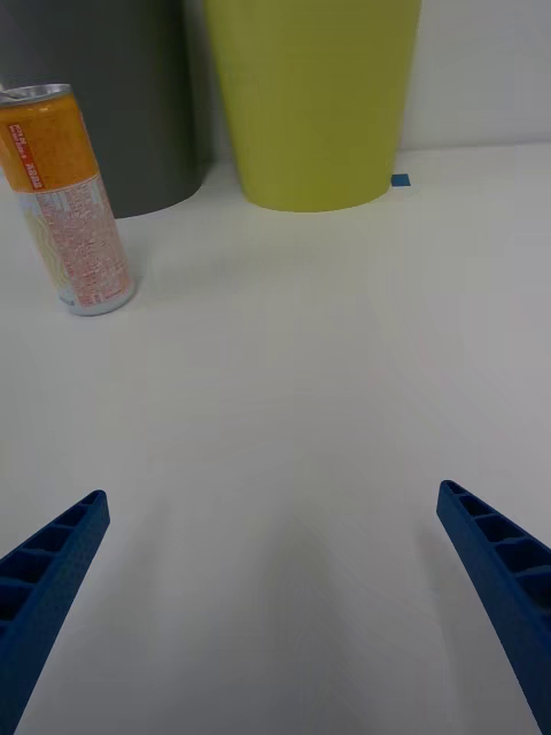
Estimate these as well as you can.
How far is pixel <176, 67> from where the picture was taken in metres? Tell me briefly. Looking through the camera, pixel <176, 67> is about 0.406 metres away.
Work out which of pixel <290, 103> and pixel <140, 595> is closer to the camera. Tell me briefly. Looking at pixel <290, 103> and pixel <140, 595>, the camera sits closer to pixel <140, 595>.
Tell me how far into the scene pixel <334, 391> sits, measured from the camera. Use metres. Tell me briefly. The camera sees pixel <334, 391> at a depth of 0.238 metres.
